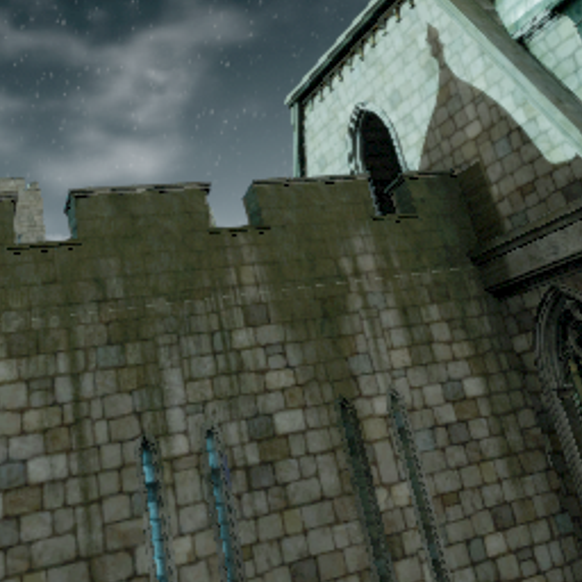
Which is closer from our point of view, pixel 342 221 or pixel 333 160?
pixel 342 221

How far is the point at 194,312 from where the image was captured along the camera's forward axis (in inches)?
461

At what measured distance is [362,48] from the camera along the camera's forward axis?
16.8 metres

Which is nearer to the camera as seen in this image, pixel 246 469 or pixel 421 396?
pixel 246 469

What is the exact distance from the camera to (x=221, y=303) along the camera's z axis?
1193 centimetres

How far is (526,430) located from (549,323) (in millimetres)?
1868

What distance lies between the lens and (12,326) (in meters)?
10.5

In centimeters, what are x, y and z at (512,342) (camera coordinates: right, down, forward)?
(401, 77, 1421)

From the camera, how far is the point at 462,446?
13.2 metres

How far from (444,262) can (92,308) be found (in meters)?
6.59

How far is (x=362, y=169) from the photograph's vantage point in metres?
17.9

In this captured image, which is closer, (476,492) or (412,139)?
(476,492)

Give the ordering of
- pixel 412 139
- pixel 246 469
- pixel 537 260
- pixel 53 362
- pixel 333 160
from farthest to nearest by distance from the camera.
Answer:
pixel 333 160 → pixel 412 139 → pixel 537 260 → pixel 246 469 → pixel 53 362

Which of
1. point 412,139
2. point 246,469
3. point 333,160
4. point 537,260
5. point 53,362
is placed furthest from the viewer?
point 333,160

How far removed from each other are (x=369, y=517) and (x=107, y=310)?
5.09 metres

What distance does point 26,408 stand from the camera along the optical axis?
10352 millimetres

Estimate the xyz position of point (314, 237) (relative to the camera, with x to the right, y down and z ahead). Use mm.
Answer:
(400, -1013, 12971)

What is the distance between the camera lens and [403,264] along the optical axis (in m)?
13.6

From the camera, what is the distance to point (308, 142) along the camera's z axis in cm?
1977

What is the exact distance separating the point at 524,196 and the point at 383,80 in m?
4.82

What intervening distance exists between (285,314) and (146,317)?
233 centimetres

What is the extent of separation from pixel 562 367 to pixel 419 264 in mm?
2896

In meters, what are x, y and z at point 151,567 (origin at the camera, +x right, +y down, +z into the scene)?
(-1.89, 3.48, 10.63)
